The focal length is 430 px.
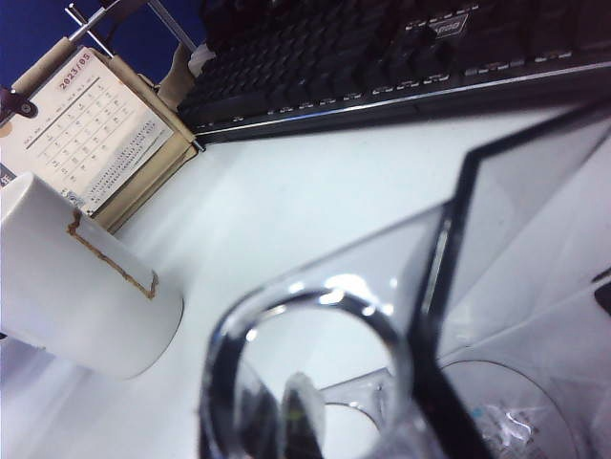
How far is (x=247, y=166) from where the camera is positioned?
1.252 ft

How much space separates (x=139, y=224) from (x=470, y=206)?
13.05 inches

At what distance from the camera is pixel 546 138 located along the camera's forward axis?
218 mm

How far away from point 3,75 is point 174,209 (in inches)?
14.13

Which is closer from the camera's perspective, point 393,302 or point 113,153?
point 393,302

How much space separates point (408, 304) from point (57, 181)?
37.6cm

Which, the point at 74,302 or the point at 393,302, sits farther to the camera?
the point at 74,302

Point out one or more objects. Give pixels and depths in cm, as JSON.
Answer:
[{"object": "desk calendar", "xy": [96, 134], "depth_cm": 42.9}, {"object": "mug", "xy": [77, 288], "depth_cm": 24.3}]

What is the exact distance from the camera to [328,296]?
0.23 m

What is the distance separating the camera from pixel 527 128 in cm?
22.9

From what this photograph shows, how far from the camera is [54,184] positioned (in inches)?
16.75

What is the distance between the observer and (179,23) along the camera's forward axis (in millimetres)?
717

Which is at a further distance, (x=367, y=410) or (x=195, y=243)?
(x=195, y=243)

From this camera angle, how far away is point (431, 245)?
0.714 feet

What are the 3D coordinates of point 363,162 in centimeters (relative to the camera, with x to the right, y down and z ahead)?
(3.5, -4.4, 29.1)

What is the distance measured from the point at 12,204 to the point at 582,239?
0.27 meters

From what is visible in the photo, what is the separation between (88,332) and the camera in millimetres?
252

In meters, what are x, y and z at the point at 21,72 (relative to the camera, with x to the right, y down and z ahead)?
(-0.384, -0.206, 0.576)
